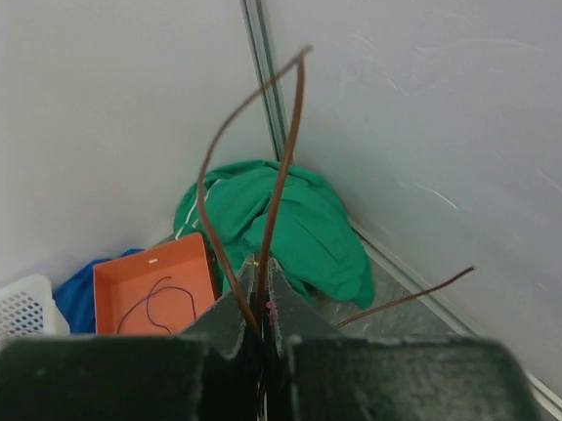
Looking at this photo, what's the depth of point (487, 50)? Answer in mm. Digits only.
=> 331
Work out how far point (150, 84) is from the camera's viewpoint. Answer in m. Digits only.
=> 0.563
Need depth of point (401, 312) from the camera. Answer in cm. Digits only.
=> 57.0
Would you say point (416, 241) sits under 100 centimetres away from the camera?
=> Yes
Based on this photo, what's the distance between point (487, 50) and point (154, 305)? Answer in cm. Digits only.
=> 56.7
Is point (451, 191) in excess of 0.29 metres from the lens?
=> Yes
